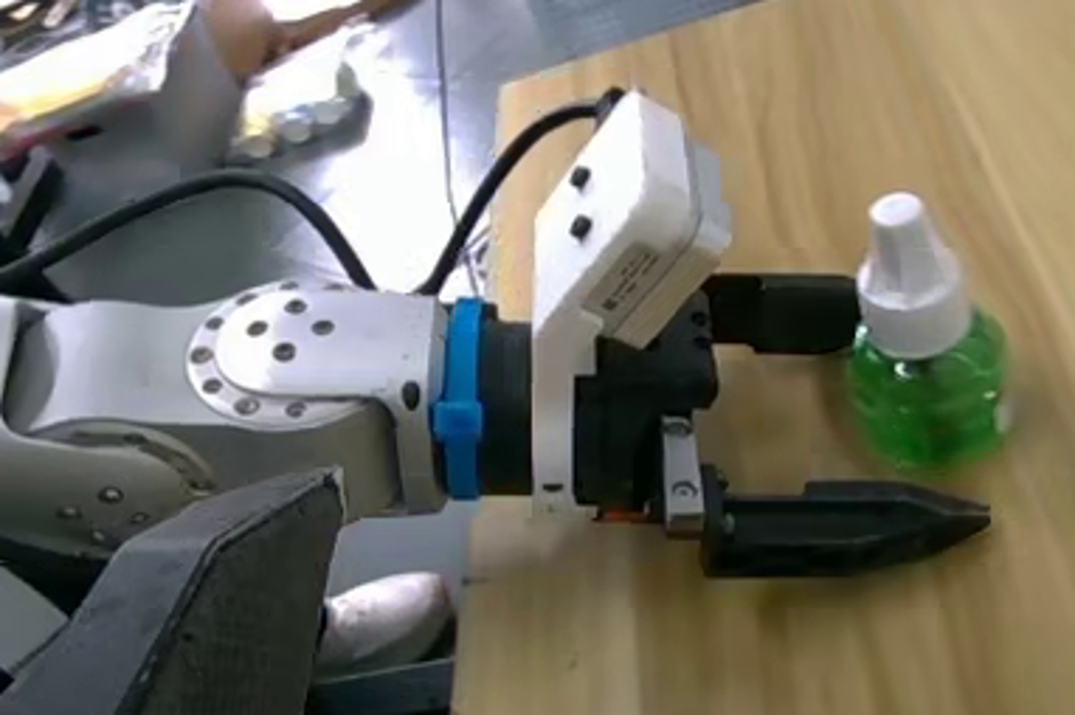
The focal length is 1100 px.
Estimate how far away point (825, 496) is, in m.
0.272
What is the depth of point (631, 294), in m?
0.254
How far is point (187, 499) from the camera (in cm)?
26.7
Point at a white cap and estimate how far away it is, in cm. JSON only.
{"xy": [907, 282], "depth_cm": 26.9}
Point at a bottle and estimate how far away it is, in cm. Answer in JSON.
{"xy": [927, 356], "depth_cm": 27.8}
